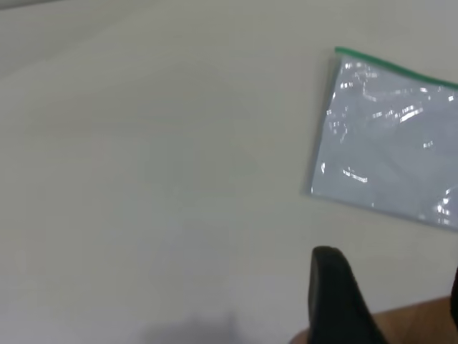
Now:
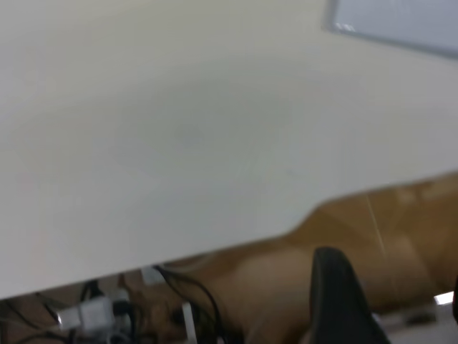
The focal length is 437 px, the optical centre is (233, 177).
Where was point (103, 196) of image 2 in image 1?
[125, 330]
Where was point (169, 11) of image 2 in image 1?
[179, 176]
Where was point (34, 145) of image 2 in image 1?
[72, 287]
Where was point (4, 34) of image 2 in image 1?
[49, 194]
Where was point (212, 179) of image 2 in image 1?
[212, 315]
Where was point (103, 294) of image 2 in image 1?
out of view
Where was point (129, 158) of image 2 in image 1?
[147, 298]
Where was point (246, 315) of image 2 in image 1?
out of view
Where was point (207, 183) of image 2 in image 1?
[208, 318]
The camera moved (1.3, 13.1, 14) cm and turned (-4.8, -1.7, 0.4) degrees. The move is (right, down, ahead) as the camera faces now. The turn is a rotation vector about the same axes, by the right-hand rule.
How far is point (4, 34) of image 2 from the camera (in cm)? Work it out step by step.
Same point in image 1: (49, 194)
Lens distortion: small
Without the rotation = (49, 194) rotated by (4.8, 1.7, -0.4) degrees = (64, 159)
Parallax in y = 159 − 34 = 125 px
Pixels from centre = 159 − 177 = -18 px
Depth = (focal length × move down − pixels from centre × move ahead) ÷ parallax = (437 × 13.1 − (-18) × 14) ÷ 125 = (5724.7 − (-252)) ÷ 125 = 5976.7 ÷ 125 = 47.8 cm
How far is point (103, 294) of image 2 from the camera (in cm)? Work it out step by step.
Same point in image 1: out of view, so can't triangulate
Depth ≈ 135.3 cm
